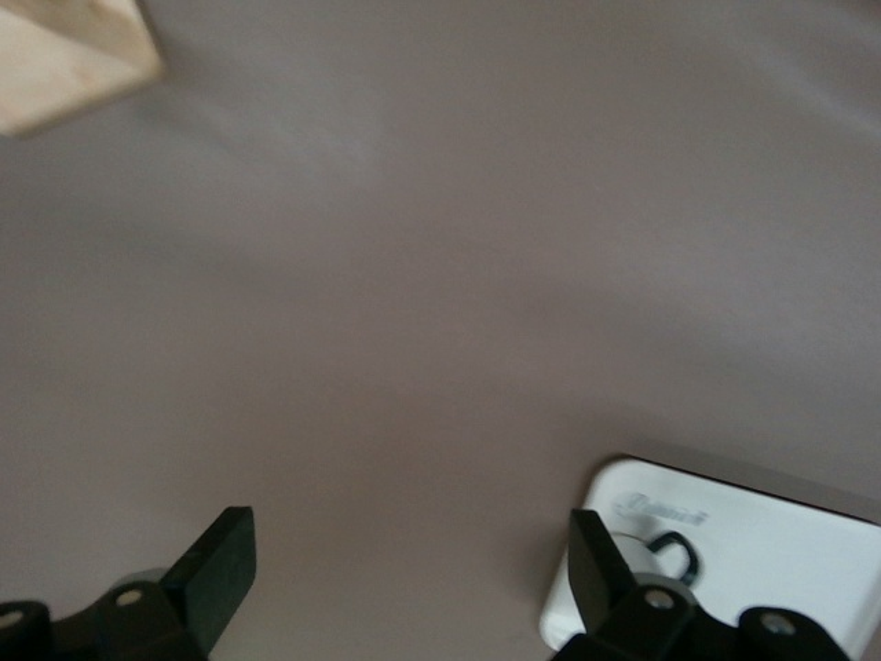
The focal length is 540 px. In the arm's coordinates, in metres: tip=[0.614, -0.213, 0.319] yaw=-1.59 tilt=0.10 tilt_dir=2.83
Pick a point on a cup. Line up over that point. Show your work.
Cup: pixel (671, 548)
Spot straight below the gripper: (444, 338)
Error right in the picture ≈ 0.217 m
Error up in the picture ≈ -0.211 m
Picture right, in the arm's axes = (cos(yaw), sin(yaw)) = (cos(-1.59), sin(-1.59)) = (-0.019, -1.000)
Picture up, in the arm's axes = (-sin(yaw), cos(yaw)) = (1.000, -0.019)
Move = error right · picture right + error up · picture up = 0.217 · (-0.019, -1.000) + (-0.211) · (1.000, -0.019) = (-0.215, -0.213) m
Target = tip + move = (0.614, -0.213) + (-0.215, -0.213) = (0.399, -0.426) m
Length of the move = √((-0.215)² + (-0.213)²) = 0.303 m
Lined up before moving (within 0.02 m)? 0.303 ≥ 0.02, so no
